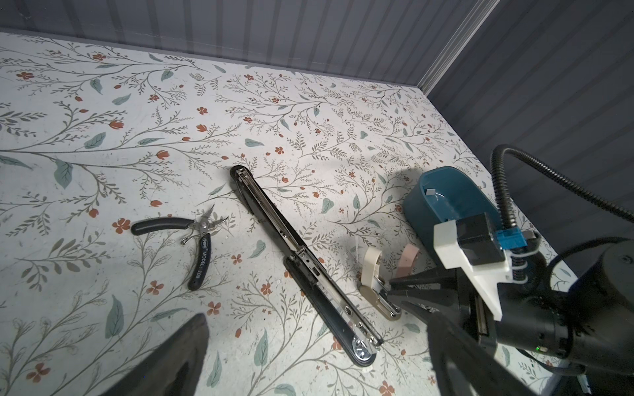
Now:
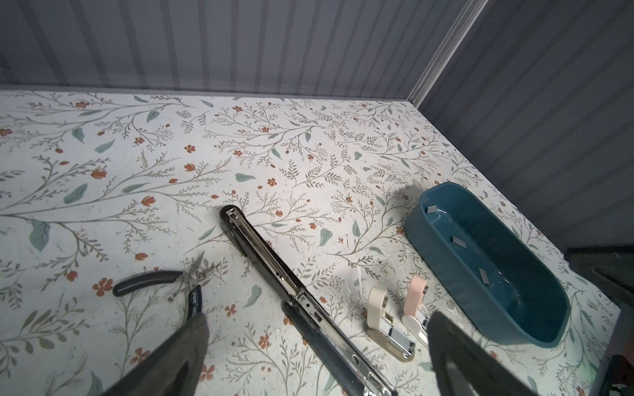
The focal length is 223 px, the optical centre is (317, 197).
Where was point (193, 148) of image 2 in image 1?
[205, 111]
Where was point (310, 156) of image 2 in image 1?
[317, 130]
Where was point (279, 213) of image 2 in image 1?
[285, 179]
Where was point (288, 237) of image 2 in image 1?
[292, 202]
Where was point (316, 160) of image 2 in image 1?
[322, 135]
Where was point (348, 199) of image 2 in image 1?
[351, 174]
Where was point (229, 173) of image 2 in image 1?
[239, 138]
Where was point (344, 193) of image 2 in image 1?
[348, 168]
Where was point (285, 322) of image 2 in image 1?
[286, 275]
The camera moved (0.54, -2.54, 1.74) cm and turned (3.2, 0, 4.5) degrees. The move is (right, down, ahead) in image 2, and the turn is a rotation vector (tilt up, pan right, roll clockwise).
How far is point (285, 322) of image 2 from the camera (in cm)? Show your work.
Match in image 1: (286, 275)
Lens distortion: small, but non-square pixels can throw off triangulation
Estimated depth ~ 26.3 cm
